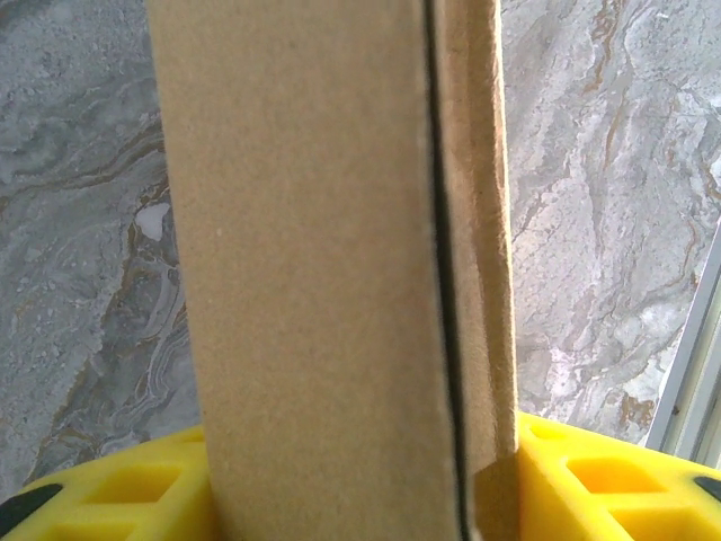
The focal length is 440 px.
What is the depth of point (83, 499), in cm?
6.0
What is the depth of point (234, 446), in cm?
6.6
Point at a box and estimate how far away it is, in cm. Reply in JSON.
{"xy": [304, 225], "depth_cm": 5.8}
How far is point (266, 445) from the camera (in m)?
0.06
